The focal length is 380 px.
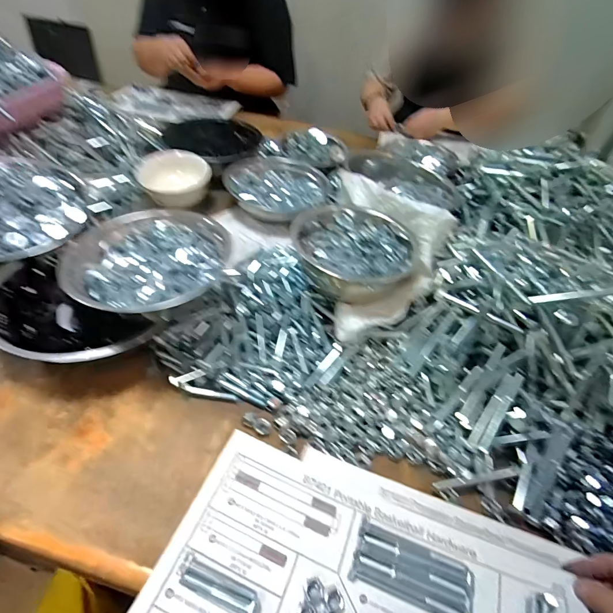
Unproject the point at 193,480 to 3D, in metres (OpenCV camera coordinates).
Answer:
(-0.127, 0.196, 0.433)

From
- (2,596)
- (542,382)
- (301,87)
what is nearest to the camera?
(542,382)

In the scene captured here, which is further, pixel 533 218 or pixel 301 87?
pixel 301 87

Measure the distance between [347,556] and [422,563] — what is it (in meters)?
0.073

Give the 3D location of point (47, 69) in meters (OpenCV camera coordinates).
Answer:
(-0.542, -0.496, 0.805)

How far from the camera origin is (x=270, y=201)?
2.713 ft

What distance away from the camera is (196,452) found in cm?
45.9

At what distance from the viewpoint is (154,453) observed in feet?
1.480

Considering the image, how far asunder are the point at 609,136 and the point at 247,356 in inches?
85.27

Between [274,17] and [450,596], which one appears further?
[274,17]

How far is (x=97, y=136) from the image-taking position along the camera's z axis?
2.931ft

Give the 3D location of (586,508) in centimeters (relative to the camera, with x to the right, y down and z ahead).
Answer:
(31.9, 23.0, 43.9)

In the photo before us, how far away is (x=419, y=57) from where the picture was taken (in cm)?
129.6

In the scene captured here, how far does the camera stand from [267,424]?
0.475 metres

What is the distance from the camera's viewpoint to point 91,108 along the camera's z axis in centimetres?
90.9

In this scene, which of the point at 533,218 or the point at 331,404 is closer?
the point at 331,404

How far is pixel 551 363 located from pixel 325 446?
28.9 cm

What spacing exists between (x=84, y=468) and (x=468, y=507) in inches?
17.15

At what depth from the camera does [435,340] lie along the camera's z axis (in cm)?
49.6

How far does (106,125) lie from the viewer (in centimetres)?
91.0

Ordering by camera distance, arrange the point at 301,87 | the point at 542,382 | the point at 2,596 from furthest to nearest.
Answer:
1. the point at 301,87
2. the point at 2,596
3. the point at 542,382

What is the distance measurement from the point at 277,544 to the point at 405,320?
30.7cm

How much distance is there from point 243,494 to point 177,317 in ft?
0.823
